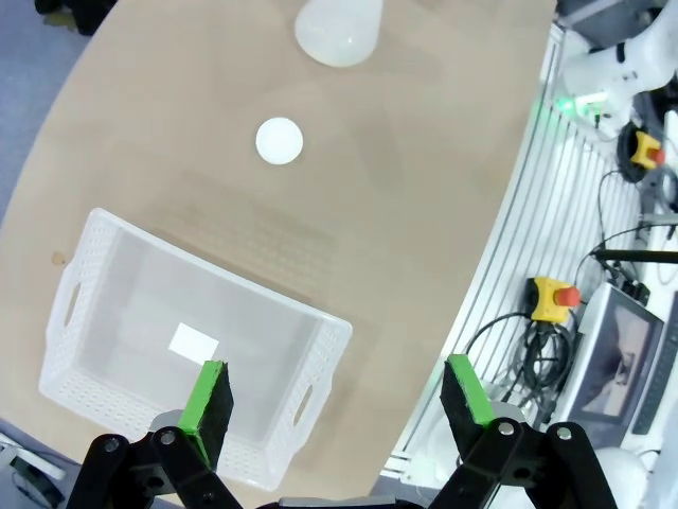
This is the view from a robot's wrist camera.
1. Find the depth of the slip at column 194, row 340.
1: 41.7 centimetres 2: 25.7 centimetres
1
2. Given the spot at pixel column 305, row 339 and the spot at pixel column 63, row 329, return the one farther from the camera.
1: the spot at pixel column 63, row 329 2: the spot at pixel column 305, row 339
2
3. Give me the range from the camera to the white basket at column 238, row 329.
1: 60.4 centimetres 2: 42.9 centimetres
2
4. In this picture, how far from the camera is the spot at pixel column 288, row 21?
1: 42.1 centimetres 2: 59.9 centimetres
1
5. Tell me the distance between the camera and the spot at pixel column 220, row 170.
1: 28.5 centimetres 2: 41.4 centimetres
2
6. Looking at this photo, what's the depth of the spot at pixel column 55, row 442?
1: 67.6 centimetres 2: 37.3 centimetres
2
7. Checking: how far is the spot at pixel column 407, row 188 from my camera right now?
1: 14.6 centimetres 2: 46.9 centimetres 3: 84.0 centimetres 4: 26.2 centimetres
2
